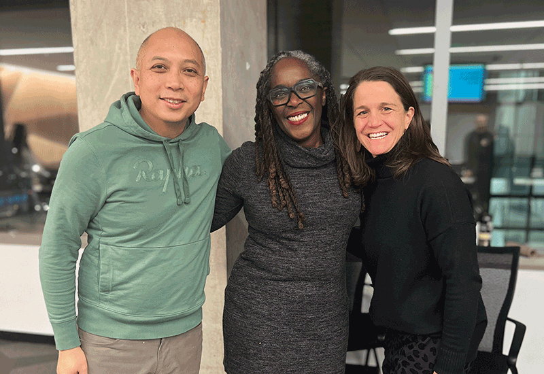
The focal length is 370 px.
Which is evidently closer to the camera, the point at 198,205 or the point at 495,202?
the point at 198,205

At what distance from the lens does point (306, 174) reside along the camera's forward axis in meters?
1.30

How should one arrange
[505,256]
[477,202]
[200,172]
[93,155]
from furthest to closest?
1. [477,202]
2. [505,256]
3. [200,172]
4. [93,155]

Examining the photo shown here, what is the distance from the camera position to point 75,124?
4.81 metres

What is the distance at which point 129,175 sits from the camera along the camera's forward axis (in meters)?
1.14

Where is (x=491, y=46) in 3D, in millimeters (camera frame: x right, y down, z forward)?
(2654, -1699, 4449)

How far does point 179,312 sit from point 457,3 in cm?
462

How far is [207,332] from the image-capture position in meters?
1.93

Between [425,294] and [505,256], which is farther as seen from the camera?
[505,256]

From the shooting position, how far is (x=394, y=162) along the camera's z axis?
1.23 metres

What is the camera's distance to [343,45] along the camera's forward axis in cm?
386

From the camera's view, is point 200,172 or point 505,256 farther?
point 505,256

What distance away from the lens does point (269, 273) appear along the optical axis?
1.27 m

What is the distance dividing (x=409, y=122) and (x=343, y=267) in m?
0.56

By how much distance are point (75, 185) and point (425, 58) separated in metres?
4.23

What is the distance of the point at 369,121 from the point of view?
4.07 ft

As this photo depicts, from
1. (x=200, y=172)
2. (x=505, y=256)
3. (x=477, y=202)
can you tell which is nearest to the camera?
(x=200, y=172)

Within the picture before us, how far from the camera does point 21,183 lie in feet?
14.3

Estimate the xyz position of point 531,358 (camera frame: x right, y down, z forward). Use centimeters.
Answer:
(172, 113, 243)

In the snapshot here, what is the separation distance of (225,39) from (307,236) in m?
1.09

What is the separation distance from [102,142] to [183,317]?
0.64 meters

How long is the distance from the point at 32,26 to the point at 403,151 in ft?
16.3

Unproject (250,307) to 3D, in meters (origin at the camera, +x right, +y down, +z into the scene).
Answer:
(-0.07, 0.42, 1.28)
